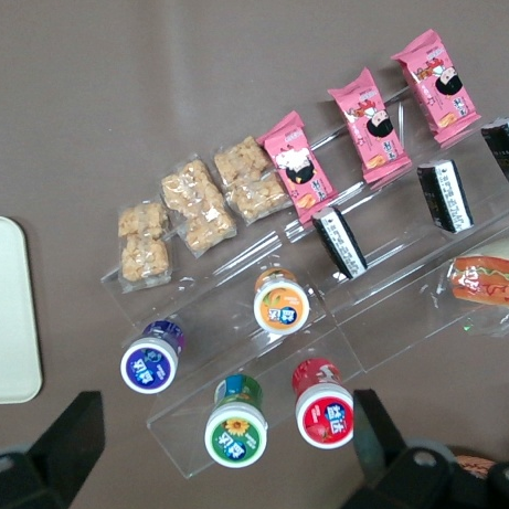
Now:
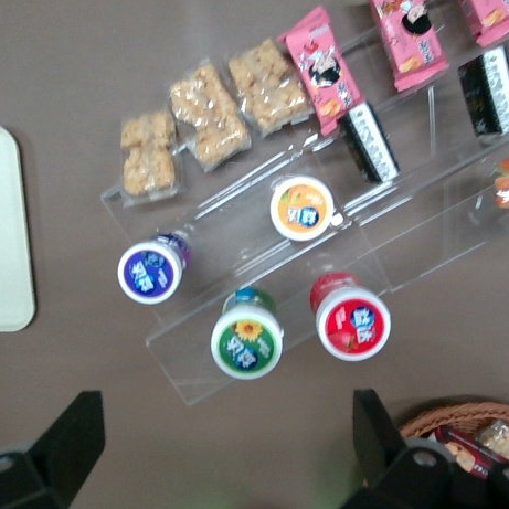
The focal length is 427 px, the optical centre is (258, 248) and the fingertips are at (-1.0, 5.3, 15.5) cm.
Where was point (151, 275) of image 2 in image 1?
[151, 369]
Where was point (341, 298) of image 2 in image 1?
[316, 396]
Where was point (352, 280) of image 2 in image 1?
[328, 368]
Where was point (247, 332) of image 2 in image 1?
[235, 428]
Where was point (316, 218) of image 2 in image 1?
[294, 315]
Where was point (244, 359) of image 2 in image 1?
[234, 450]
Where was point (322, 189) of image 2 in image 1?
[299, 291]
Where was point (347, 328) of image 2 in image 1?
[322, 421]
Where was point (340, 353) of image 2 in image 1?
[317, 443]
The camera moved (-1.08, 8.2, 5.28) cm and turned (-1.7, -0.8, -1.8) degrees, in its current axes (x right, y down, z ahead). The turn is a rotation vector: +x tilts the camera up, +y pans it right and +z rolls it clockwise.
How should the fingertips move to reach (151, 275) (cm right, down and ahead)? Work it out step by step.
Same point in image 1: (151, 369)
Lens distortion: small
Corrected for the turn = (151, 369) rotated by (1.7, 0.8, 1.8) degrees = (155, 352)
Shift in y = 352 - 275 = 77 px
Pixels from centre = 352 - 248 = 104 px
Depth = (focal length * move down - pixels from centre * move ahead) / shift = (427 * 8.2 - 104 * 5.28) / 77 = (3501.4 - 549.12) / 77 = 2952.28 / 77 = 38.3 cm
Right of the camera = (x - centre x) * depth / focal length = (151 - 258) * 38.3 / 427 = -9.6 cm
Down from the camera = (y - centre y) * depth / focal length = (275 - 248) * 38.3 / 427 = 2.4 cm
Offset = (right, down, depth) - fingertips = (-9.6, 2.4, 38.3) - (-1.0, 5.3, 15.5) = (-8.6, -2.9, 22.8) cm
Would the fingertips close on that exact spot? no
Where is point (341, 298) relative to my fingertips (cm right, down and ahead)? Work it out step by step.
Same point in image 1: (316, 396)
Lens distortion: small
Corrected for the turn = (316, 396) rotated by (1.7, 0.8, 1.8) degrees = (317, 384)
Shift in y = 384 - 298 = 86 px
Pixels from centre = 384 - 248 = 136 px
Depth = (focal length * move down - pixels from centre * move ahead) / shift = (427 * 8.2 - 136 * 5.28) / 86 = (3501.4 - 718.08) / 86 = 2783.32 / 86 = 32.4 cm
Right of the camera = (x - centre x) * depth / focal length = (341 - 258) * 32.4 / 427 = 6.3 cm
Down from the camera = (y - centre y) * depth / focal length = (298 - 248) * 32.4 / 427 = 3.8 cm
Offset = (right, down, depth) - fingertips = (6.3, 3.8, 32.4) - (-1.0, 5.3, 15.5) = (7.3, -1.5, 16.9) cm
Would the fingertips close on that exact spot? no
